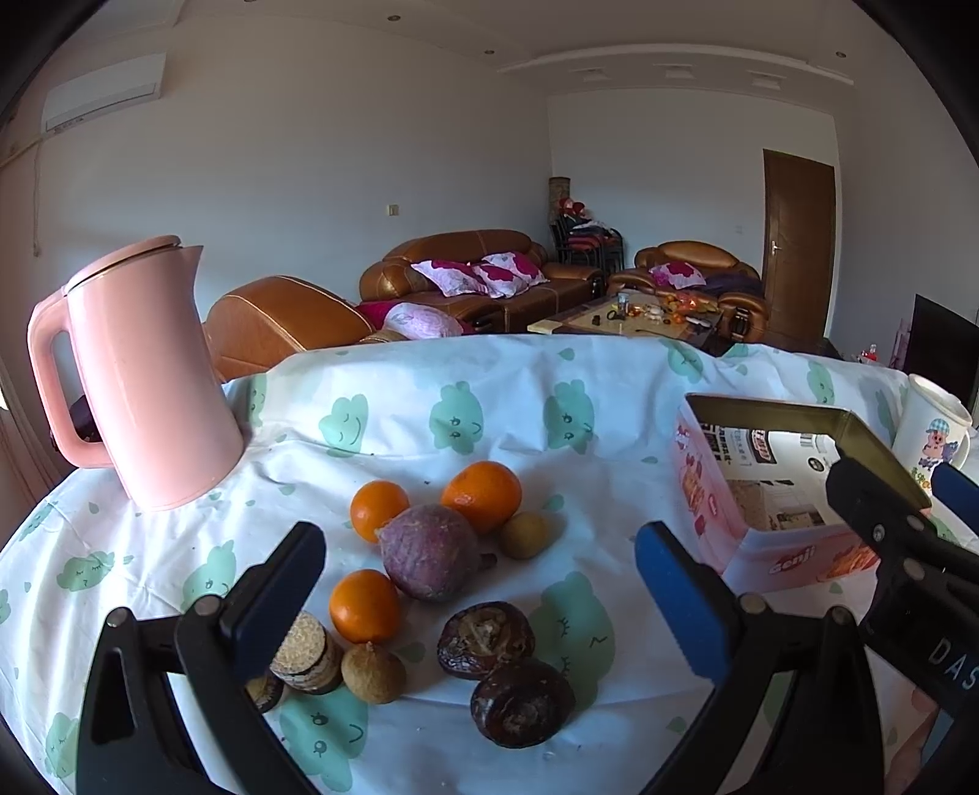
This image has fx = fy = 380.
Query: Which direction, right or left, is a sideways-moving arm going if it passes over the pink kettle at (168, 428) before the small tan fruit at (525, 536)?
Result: right
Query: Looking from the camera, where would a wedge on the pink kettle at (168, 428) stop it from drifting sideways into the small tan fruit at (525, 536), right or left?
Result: right
